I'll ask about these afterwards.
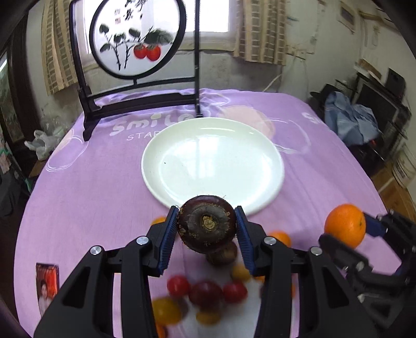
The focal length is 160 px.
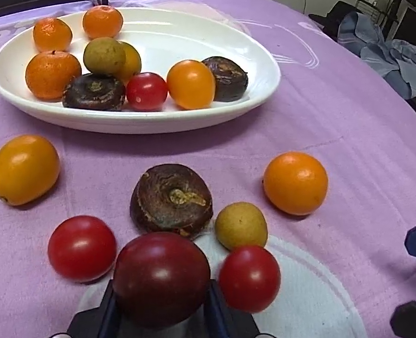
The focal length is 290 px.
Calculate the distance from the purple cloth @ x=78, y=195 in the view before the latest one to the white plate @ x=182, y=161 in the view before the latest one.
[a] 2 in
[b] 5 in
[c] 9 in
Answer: [c] 9 in
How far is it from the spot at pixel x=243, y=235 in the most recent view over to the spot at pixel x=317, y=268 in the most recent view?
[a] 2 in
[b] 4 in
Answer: [a] 2 in
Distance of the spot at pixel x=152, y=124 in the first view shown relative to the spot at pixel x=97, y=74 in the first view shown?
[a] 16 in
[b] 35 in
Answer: [b] 35 in
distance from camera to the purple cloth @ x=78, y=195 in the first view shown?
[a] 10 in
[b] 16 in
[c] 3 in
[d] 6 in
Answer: [a] 10 in
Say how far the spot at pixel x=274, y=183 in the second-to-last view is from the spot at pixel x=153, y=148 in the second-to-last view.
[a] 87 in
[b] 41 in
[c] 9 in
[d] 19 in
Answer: [c] 9 in
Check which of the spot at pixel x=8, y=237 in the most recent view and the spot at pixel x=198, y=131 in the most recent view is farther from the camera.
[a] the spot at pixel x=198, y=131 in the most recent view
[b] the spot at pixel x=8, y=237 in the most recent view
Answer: [a] the spot at pixel x=198, y=131 in the most recent view
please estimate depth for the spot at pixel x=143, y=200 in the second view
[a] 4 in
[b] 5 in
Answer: [b] 5 in
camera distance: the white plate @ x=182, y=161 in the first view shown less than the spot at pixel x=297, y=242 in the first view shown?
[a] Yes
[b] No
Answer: [b] No
